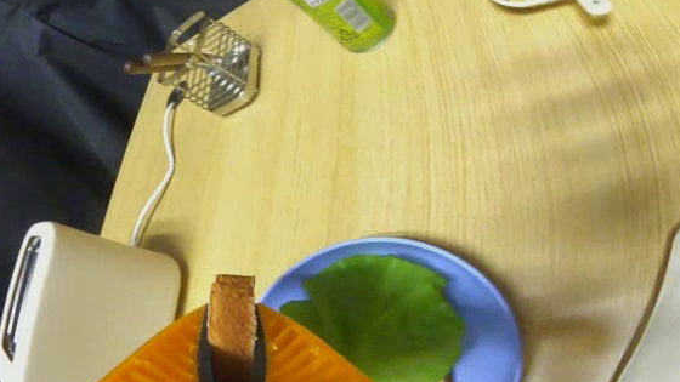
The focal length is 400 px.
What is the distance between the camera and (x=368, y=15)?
0.318 metres

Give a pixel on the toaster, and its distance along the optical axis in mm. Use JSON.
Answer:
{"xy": [83, 308], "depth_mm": 286}

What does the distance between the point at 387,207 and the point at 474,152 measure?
78mm

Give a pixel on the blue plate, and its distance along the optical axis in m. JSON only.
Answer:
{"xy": [496, 351], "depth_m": 0.192}

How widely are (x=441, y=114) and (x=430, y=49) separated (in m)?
0.075

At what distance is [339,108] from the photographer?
0.362 m

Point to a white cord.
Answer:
(171, 159)

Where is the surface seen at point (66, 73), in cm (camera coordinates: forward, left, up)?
(78.8, 67.9, 33.7)

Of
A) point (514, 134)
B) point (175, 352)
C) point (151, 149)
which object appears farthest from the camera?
point (151, 149)

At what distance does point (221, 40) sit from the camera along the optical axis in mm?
414

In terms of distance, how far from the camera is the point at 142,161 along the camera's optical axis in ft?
1.927

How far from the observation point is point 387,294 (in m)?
0.238

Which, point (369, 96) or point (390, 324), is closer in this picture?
point (390, 324)

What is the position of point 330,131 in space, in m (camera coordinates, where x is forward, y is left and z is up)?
(0.360, 0.007, 0.062)

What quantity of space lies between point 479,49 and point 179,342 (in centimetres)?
30.1

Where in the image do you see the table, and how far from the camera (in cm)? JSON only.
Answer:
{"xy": [538, 132], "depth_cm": 24.2}

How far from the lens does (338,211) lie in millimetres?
324

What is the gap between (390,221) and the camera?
0.291 m

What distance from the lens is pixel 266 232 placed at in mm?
363

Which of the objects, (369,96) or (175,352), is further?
(369,96)

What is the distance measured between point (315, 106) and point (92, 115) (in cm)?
77.1
